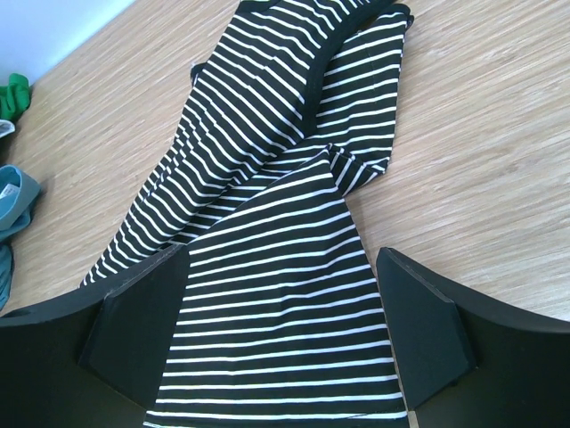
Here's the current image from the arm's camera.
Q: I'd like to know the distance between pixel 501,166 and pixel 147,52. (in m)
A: My estimate is 0.409 m.
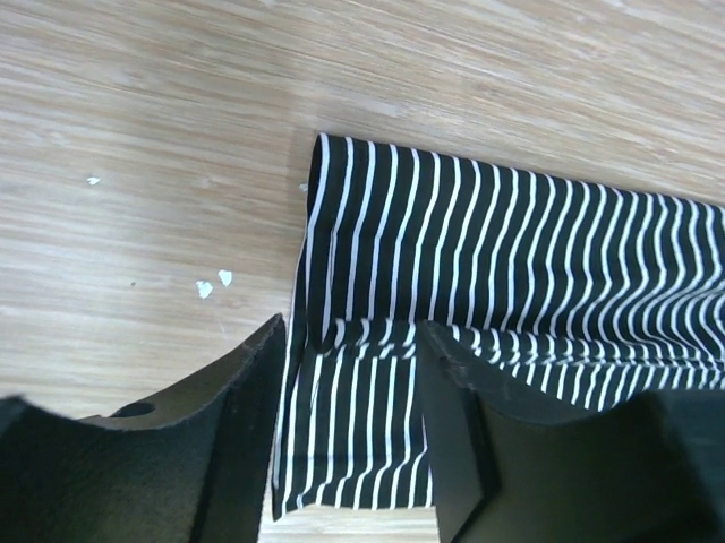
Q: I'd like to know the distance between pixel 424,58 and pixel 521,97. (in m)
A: My estimate is 0.049 m.
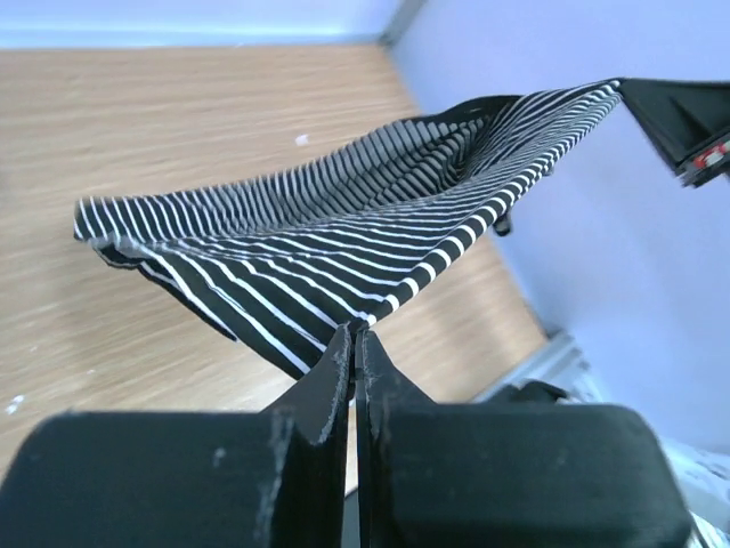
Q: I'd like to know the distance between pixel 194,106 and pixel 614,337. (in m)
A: My estimate is 0.820 m.
